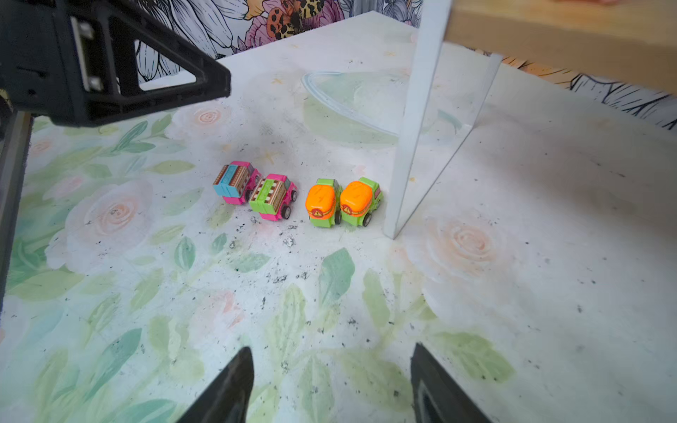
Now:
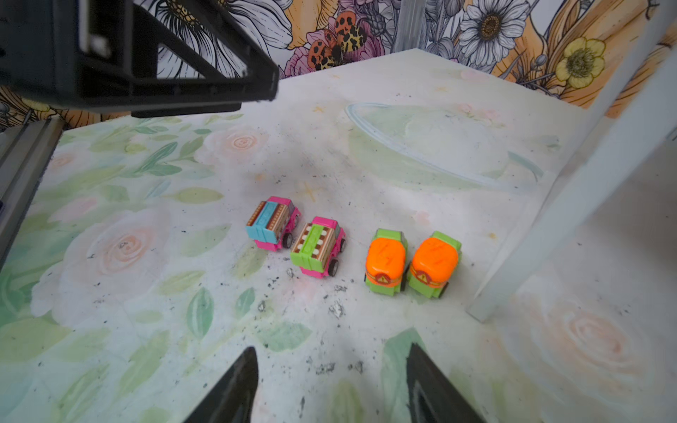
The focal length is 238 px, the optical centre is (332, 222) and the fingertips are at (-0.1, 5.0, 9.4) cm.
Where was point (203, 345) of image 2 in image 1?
[190, 274]
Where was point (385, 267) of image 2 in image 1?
[318, 204]
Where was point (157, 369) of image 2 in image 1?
[157, 293]
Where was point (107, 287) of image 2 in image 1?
[107, 244]
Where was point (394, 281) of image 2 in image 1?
[325, 214]
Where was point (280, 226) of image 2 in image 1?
[241, 183]
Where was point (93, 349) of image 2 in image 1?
[105, 285]
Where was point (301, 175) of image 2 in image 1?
[261, 142]
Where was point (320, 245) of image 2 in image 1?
[271, 193]
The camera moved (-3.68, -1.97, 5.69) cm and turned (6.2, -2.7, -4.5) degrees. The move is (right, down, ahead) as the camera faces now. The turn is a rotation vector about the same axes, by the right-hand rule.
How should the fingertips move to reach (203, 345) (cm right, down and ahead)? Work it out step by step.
Same point in image 1: (190, 274)
Lens distortion: small
Without the rotation = (190, 274) rotated by (-6.2, 2.7, 4.5) degrees = (197, 289)
Parallax in y = 289 - 345 = -56 px
Pixels from centre = 289 - 222 = 67 px
Depth = (focal length * move down - pixels from centre * move ahead) / parallax = (238 * (-1.97) - 67 * 5.69) / (-56) = (-468.86 - 381.23) / (-56) = -850.09 / (-56) = 15.2 cm
Right of the camera ≈ -8.2 cm
Down from the camera ≈ 7.3 cm
Offset = (right, down, depth) - fingertips = (-8.2, 7.3, 15.2) - (-0.1, 5.0, 9.4) = (-8.1, 2.3, 5.8) cm
Would closing now pinch that exact spot? no
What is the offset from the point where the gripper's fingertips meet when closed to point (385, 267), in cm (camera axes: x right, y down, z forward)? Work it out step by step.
Same point in image 1: (318, 204)
Lens distortion: small
Without the rotation = (318, 204) rotated by (-6.2, 2.7, 4.5) degrees = (330, 229)
Parallax in x = 330 - 385 = -55 px
Pixels from centre = 330 - 332 = -2 px
Depth = (focal length * move right - pixels from centre * move ahead) / parallax = (238 * (-3.68) - (-2) * 5.69) / (-55) = (-875.84 - (-11.38)) / (-55) = -864.46 / (-55) = 15.7 cm
Right of the camera ≈ 3.5 cm
Down from the camera ≈ 2.8 cm
Offset = (right, down, depth) - fingertips = (3.5, 2.8, 15.7) - (-0.1, 5.0, 9.4) = (3.6, -2.2, 6.3) cm
Would closing now pinch that exact spot? no
